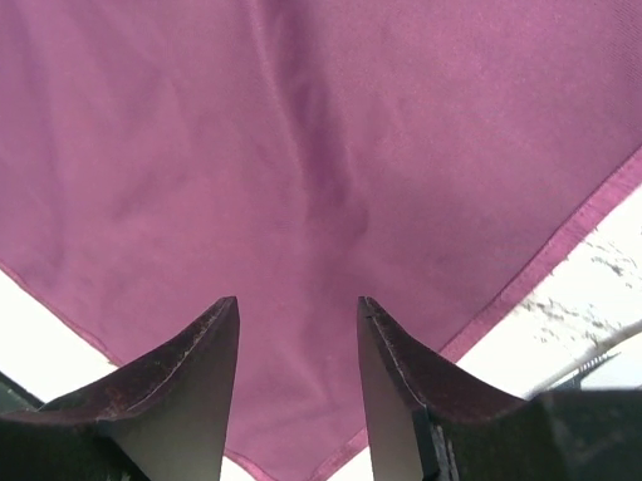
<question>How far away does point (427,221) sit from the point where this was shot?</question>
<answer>Roughly 17.8 cm</answer>
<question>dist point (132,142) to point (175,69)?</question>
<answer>Roughly 4.0 cm</answer>
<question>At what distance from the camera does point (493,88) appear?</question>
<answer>Roughly 15.4 cm</answer>
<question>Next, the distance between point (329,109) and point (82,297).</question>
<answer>Roughly 17.3 cm</answer>
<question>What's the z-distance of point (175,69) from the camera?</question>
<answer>Roughly 18.9 cm</answer>
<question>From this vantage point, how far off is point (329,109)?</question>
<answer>Roughly 17.4 cm</answer>
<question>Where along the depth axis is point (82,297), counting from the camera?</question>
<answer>Roughly 25.9 cm</answer>
